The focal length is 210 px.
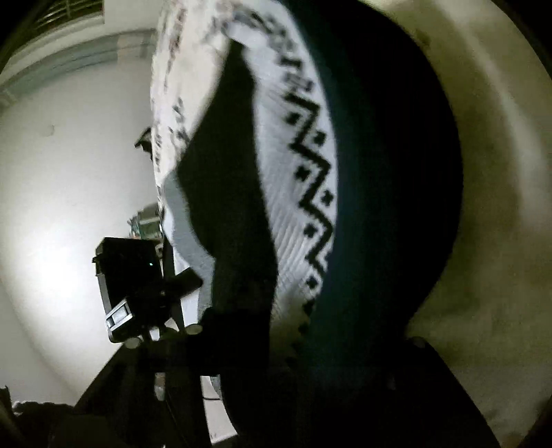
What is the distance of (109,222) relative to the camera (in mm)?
1755

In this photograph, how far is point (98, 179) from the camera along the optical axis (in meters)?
1.617

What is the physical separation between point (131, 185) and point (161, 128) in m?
1.871

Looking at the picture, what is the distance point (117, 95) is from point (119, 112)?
0.640 ft

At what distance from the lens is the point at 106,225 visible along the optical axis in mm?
1737

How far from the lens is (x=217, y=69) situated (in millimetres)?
166

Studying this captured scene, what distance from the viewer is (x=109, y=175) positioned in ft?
5.549

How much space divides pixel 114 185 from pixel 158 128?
1.841 meters

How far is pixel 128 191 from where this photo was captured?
1.850 meters

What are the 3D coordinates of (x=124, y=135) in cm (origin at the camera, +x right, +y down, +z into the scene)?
(-157.0, -99.5, 162.8)

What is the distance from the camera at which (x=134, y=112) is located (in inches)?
61.78

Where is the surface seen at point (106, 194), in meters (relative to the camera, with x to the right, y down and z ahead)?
(-1.796, -0.400, 1.712)

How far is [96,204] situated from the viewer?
1.652 m

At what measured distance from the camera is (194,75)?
0.215 metres

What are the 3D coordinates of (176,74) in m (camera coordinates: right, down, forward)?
(-0.185, -0.293, 0.285)

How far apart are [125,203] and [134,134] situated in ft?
2.456

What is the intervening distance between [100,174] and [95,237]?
670 mm
